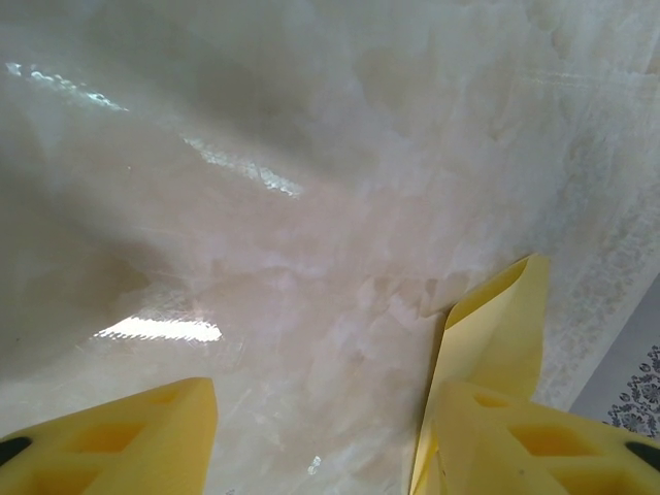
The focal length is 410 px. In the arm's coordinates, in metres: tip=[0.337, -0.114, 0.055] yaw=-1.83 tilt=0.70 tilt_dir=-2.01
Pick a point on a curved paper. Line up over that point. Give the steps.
Curved paper: at (496, 315)
Going straight down, the gripper lands at: (239, 309)
Gap right in the image ~ 0.151 m
Gap up in the image ~ -0.077 m
Image right, in the arm's axes = (cos(yaw), sin(yaw)) = (cos(-1.83), sin(-1.83)) = (-0.256, -0.967)
Image up, in the arm's axes = (-sin(yaw), cos(yaw)) = (0.967, -0.256)
Move = gap right * image right + gap up * image up = 0.151 * (-0.256, -0.967) + (-0.077) * (0.967, -0.256) = (-0.113, -0.126) m
Goal = tip + move = (0.337, -0.114) + (-0.113, -0.126) = (0.224, -0.240) m
Distance to move = sqrt((-0.113)**2 + (-0.126)**2) = 0.169 m
Lined up before moving (within 0.02 m)? 0.169 >= 0.02, so no
